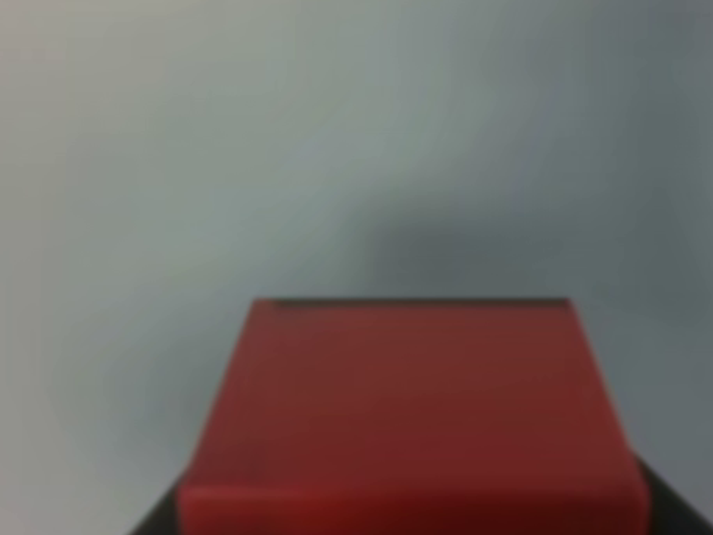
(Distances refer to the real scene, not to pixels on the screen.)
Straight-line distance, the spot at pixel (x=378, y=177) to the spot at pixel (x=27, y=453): 0.082 m.
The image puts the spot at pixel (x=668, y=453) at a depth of 0.180 m.
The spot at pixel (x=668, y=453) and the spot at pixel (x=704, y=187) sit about 0.052 m from each other.
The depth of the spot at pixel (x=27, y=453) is 0.173 m.
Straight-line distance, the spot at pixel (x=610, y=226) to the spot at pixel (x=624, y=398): 0.034 m.
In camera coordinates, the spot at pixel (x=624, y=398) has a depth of 0.175 m.
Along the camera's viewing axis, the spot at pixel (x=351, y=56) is 0.150 m out.
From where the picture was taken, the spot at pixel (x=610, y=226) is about 0.163 m away.
